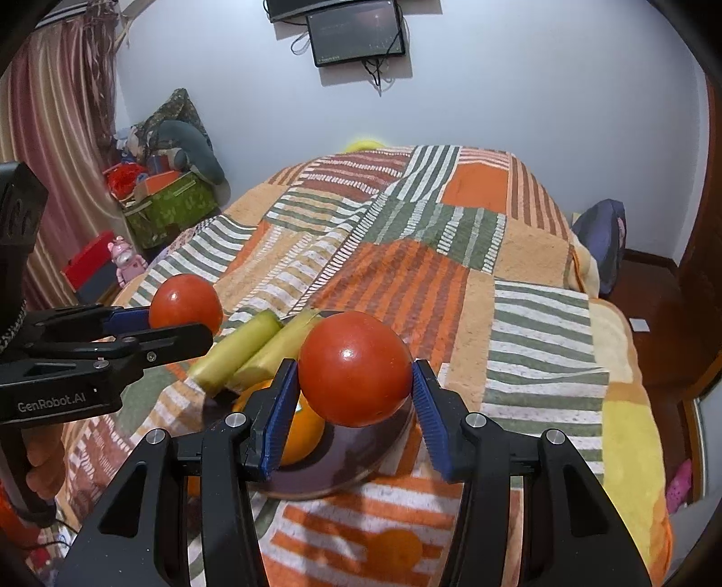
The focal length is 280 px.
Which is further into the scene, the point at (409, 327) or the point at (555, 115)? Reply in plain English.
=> The farther one is the point at (555, 115).
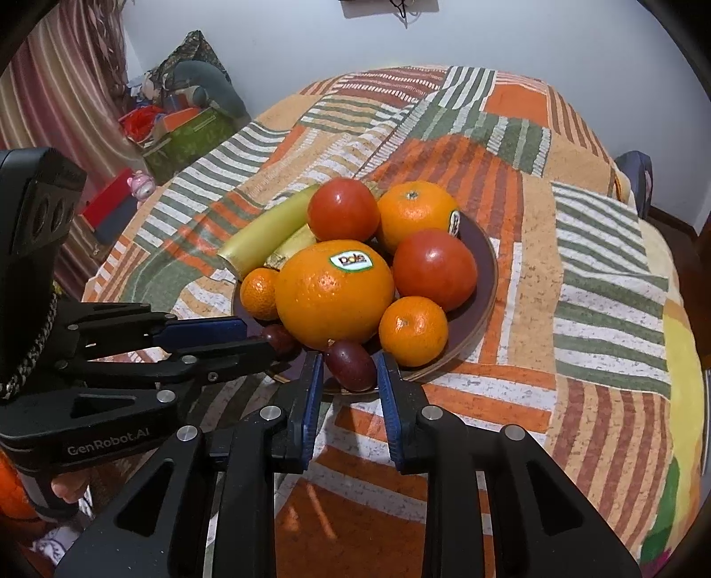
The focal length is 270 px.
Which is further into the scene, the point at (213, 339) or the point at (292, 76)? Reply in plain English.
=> The farther one is the point at (292, 76).
